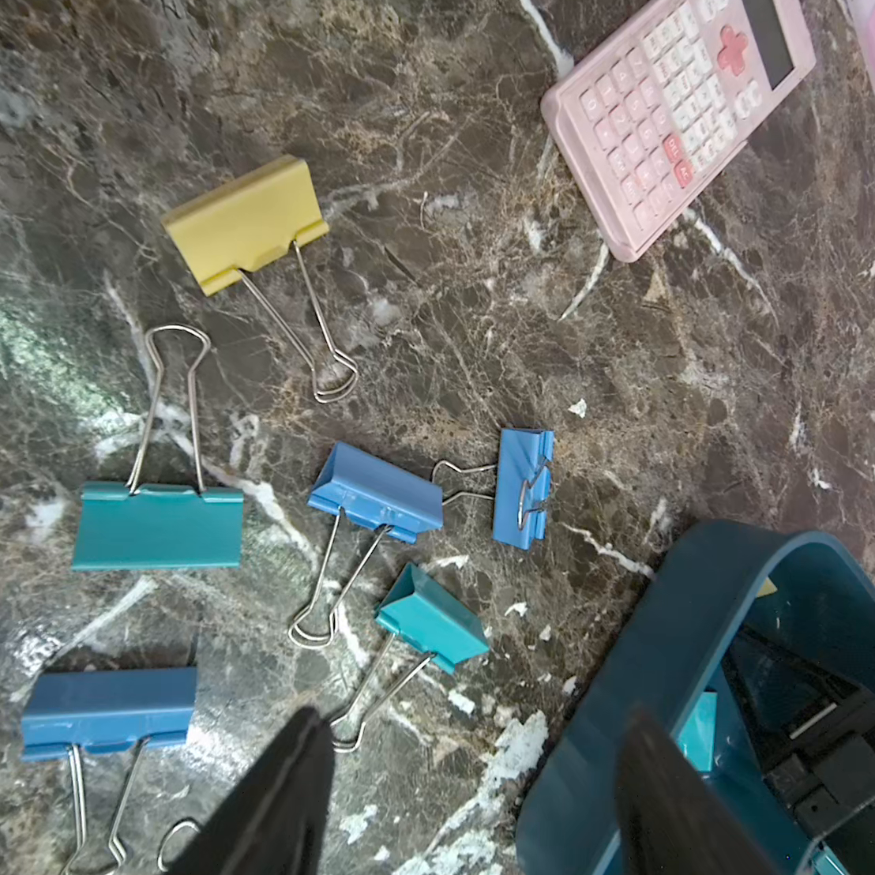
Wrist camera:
fingertips to the mustard yellow binder clip located at x=255, y=217 (inches): 7
gap fingertips the teal binder clip located at x=144, y=523 (inches): 6
